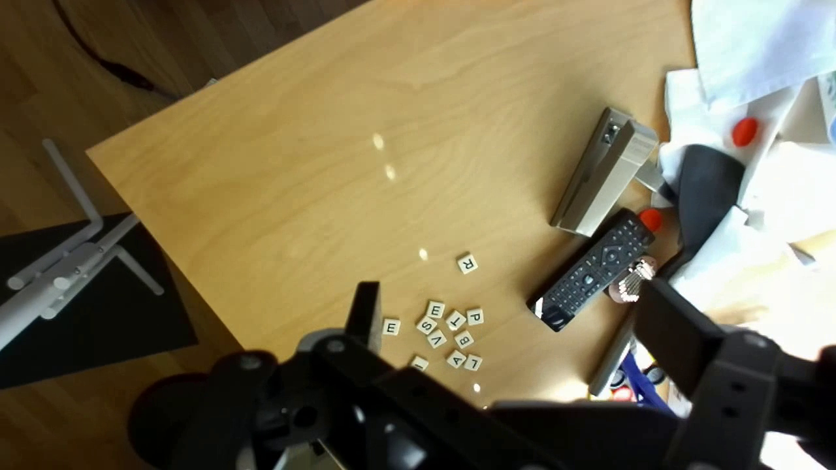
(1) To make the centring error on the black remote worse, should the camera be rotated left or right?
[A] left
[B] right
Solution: A
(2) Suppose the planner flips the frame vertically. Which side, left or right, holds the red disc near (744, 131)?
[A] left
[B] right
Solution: B
